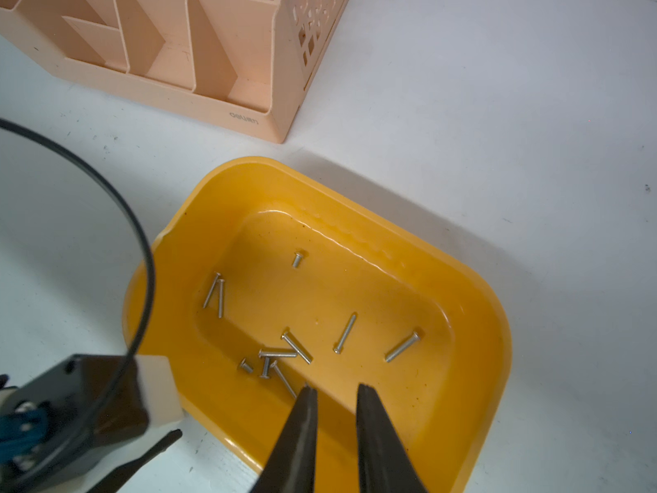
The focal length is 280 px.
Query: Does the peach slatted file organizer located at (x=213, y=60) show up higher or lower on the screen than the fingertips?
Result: higher
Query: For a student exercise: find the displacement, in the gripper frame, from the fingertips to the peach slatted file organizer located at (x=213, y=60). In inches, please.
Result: 4.8 inches left / 4.7 inches up / 10.4 inches forward
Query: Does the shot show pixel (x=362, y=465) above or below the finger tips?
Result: below
